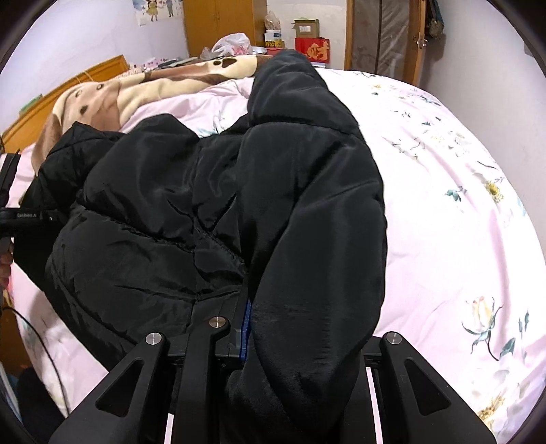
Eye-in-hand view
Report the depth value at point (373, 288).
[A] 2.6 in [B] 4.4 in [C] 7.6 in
[A] 2.6 in

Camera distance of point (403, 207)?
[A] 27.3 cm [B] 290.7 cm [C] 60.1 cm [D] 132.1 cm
[A] 27.3 cm

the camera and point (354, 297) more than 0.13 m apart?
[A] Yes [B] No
[B] No

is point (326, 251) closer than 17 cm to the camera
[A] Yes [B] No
[A] Yes

